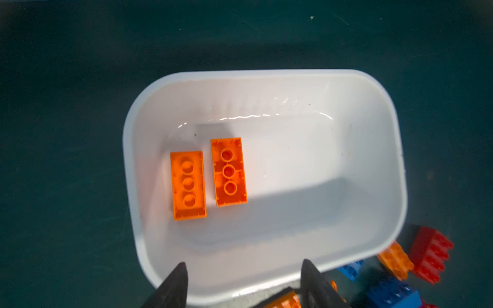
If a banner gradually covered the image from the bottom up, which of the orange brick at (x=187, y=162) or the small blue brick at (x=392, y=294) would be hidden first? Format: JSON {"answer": "the small blue brick"}
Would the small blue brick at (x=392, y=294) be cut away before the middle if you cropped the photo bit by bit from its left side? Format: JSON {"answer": "no"}
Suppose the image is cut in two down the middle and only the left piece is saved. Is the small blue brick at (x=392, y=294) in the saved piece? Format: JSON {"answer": "no"}
